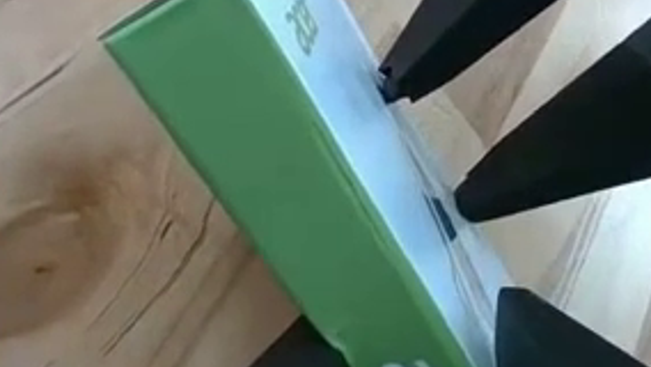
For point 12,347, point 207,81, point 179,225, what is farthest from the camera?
point 179,225

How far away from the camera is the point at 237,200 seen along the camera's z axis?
0.259 feet

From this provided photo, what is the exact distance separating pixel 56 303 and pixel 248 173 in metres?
0.06

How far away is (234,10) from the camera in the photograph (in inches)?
2.92

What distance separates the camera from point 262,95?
76mm

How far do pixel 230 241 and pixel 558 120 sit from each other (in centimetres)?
6.7

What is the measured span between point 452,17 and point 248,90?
0.06m

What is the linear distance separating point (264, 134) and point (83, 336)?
6.1cm

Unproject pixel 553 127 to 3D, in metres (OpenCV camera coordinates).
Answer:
(0.045, -0.011, 0.143)

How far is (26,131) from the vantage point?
4.74 inches

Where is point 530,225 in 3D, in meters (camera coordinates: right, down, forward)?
(0.060, 0.012, 0.212)

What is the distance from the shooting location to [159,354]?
0.417 ft

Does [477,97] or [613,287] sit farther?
[613,287]

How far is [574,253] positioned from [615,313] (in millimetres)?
28

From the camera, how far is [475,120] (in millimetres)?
204

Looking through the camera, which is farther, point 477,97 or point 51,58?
point 477,97

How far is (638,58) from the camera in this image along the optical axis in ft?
0.45

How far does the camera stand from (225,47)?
0.07 metres

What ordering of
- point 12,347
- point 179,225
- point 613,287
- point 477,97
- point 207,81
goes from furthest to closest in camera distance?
point 613,287 > point 477,97 > point 179,225 > point 12,347 > point 207,81

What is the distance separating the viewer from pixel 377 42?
17.8cm

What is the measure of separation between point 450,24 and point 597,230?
142mm

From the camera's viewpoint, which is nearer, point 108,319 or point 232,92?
point 232,92

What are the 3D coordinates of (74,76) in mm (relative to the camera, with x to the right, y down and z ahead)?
(-41, -18, 127)
